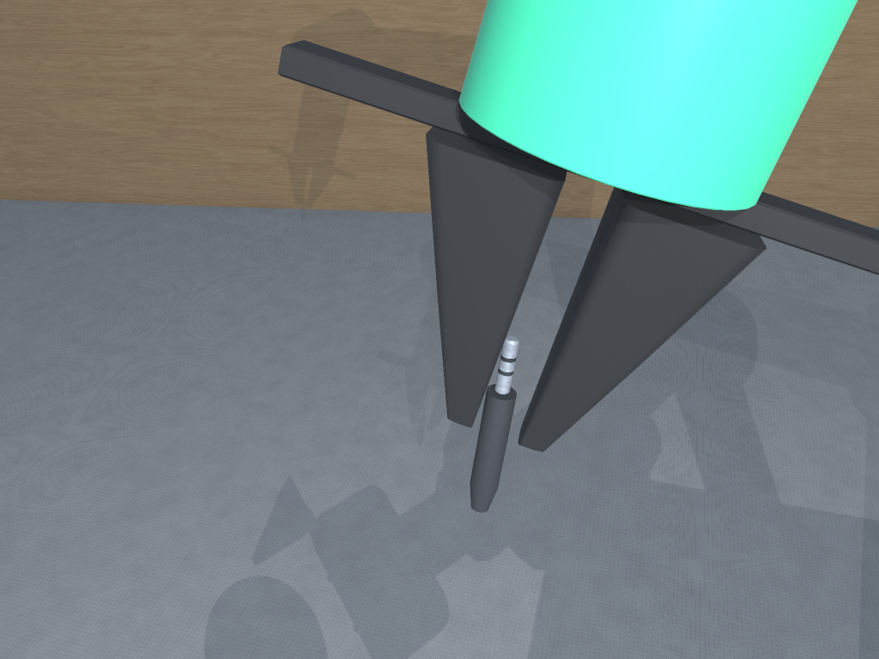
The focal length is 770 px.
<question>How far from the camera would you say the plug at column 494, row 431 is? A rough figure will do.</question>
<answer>0.2 m</answer>
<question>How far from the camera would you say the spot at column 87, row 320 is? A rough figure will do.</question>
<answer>2.4 m</answer>
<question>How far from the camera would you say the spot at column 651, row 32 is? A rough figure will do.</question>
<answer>0.1 m</answer>
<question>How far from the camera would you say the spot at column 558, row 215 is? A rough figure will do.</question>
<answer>3.0 m</answer>
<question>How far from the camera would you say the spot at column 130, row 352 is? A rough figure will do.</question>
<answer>2.3 m</answer>
